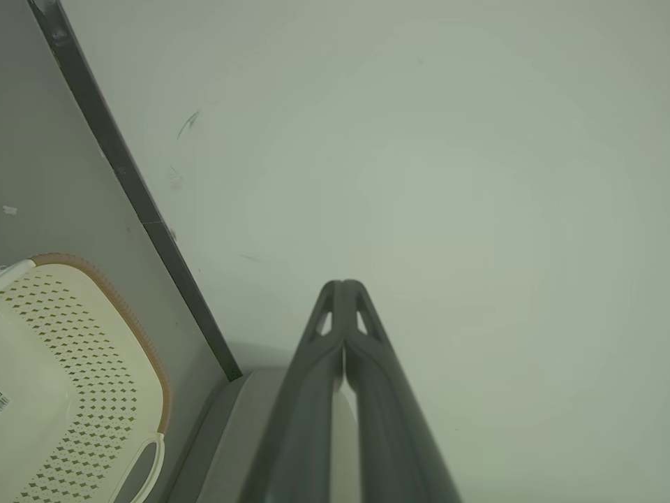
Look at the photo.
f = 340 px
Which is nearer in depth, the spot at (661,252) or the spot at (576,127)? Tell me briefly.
The spot at (576,127) is closer.
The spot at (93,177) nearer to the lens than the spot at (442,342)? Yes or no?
yes
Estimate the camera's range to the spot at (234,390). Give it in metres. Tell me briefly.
Its depth is about 0.721 metres.
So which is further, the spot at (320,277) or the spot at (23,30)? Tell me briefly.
I'd go with the spot at (320,277).
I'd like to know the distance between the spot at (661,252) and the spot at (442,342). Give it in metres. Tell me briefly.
Just about 0.397 metres.
